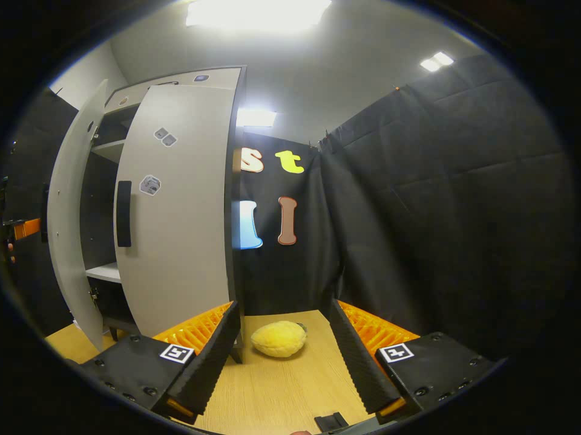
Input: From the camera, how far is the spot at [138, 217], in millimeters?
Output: 325 millimeters
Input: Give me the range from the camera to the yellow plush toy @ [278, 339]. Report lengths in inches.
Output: 20.9 inches
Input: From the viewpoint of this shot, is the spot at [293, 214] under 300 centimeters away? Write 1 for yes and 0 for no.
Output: 1
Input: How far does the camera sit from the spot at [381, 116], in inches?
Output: 33.8 inches
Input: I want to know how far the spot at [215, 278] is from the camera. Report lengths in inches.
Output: 15.7 inches
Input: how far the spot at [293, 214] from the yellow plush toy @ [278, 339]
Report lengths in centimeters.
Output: 76.2 centimeters
